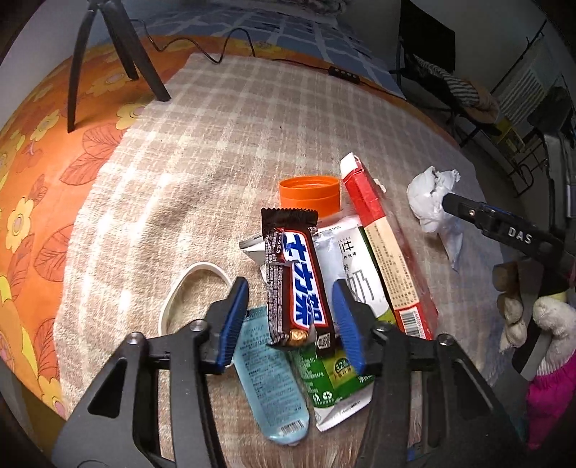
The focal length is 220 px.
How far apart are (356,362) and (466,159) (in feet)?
1.940

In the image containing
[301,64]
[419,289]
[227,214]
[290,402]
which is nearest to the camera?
[290,402]

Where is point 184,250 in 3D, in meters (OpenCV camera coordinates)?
(-0.074, 0.016, 0.146)

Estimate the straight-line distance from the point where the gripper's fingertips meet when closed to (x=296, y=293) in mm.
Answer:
16

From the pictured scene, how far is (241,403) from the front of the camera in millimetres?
114

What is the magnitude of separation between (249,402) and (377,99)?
44.9cm

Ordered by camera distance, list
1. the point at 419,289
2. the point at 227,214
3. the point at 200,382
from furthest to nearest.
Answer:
1. the point at 227,214
2. the point at 419,289
3. the point at 200,382

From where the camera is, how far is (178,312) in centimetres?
12.7

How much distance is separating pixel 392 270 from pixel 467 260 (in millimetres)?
226

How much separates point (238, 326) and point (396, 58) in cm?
150.6

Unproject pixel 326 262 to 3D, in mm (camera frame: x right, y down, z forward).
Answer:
(24, 22, 139)

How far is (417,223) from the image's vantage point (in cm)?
23.1

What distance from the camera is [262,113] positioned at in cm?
22.9

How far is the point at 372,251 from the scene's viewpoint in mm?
148

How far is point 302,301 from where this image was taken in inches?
4.51

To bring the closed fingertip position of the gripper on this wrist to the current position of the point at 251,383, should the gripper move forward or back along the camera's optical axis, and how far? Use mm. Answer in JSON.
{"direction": "back", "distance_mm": 23}

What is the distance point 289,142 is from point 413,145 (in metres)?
0.234

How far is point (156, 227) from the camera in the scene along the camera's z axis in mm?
144

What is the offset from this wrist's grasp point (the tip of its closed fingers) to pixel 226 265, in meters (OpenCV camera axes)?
(-0.044, -0.008, 0.021)

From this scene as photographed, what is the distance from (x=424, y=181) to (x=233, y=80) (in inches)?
10.81

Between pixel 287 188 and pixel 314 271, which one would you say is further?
pixel 287 188

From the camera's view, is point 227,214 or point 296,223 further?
point 227,214

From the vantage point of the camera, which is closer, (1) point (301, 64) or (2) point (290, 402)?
(2) point (290, 402)

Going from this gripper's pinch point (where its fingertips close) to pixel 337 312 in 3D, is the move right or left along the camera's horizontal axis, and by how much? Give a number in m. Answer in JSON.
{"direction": "right", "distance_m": 0.025}

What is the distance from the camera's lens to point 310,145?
22.7cm

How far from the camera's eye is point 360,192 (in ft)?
0.473

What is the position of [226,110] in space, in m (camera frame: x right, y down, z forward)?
(-0.069, -0.130, 0.217)
